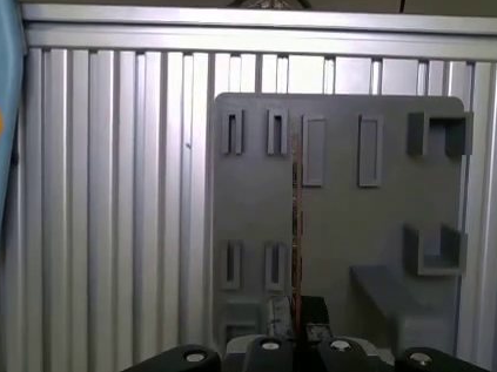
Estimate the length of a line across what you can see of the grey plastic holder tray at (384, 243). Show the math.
Real size ≈ 20.5 cm
Edges: (214, 221), (458, 224)
Apparent size = √((458 − 214)² + (224 − 221)²) = 244 px
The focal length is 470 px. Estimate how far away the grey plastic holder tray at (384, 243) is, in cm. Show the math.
Distance = focal length × real size ÷ apparent size = 470 × 20.5 ÷ 244 = 39.5 cm
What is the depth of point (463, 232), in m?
0.35
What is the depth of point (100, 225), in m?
0.40
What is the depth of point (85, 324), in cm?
40.0
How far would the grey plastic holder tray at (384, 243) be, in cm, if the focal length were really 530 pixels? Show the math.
Distance = focal length × real size ÷ apparent size = 530 × 20.5 ÷ 244 = 44.5 cm
